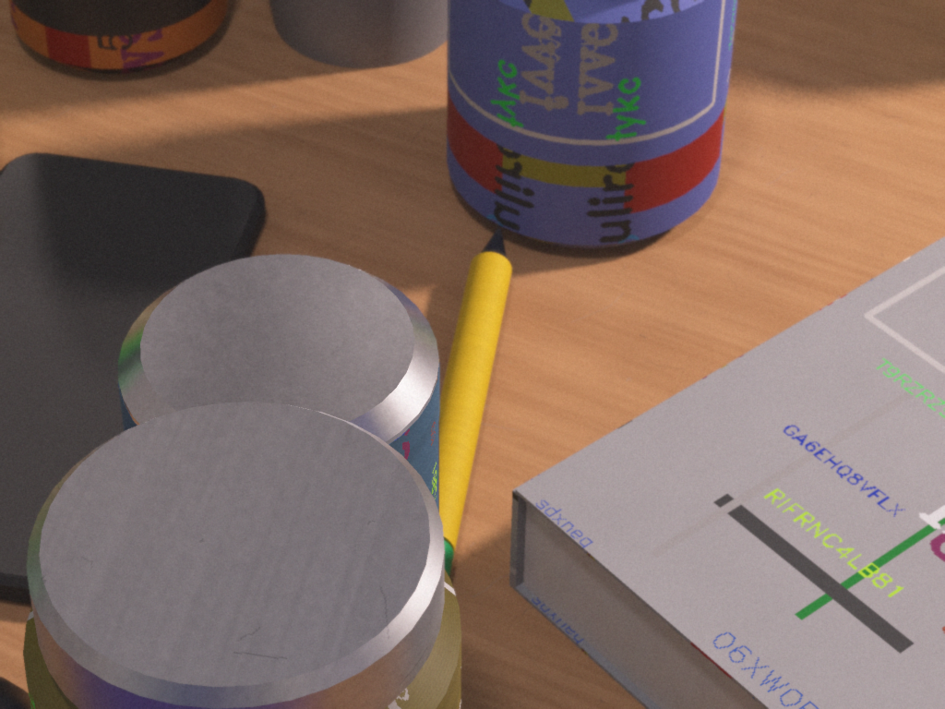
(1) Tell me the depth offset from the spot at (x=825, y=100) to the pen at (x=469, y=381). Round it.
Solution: -10 cm.
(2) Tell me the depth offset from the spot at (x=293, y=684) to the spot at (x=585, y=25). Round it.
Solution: 25 cm.
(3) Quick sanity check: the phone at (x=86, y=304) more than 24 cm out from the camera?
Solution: Yes.
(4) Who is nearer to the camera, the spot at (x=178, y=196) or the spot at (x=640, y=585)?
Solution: The spot at (x=640, y=585).
